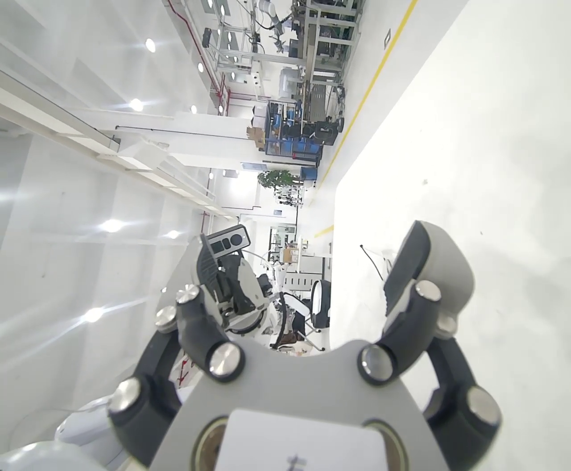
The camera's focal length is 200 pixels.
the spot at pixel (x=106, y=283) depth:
433.8 centimetres
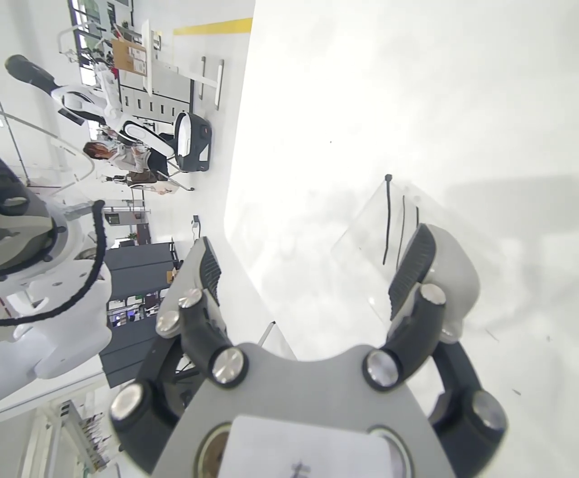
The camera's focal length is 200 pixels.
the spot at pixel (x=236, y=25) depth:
184.1 centimetres
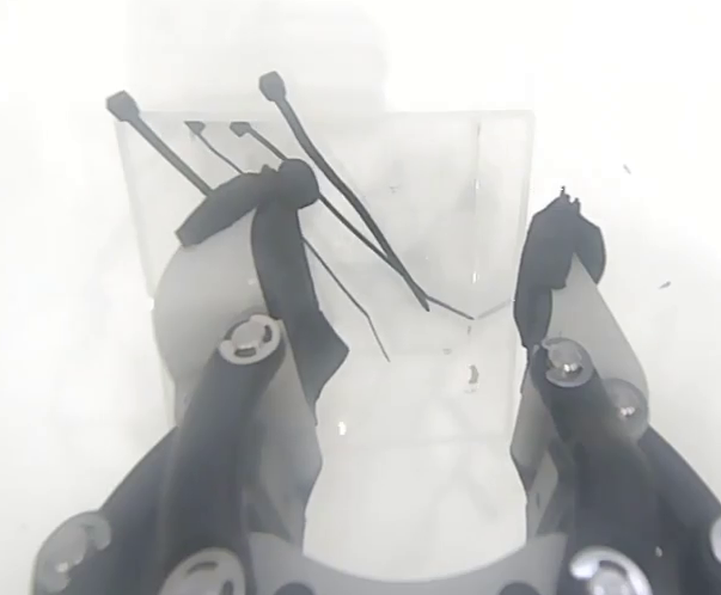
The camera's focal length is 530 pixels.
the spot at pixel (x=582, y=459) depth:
7.8 centimetres
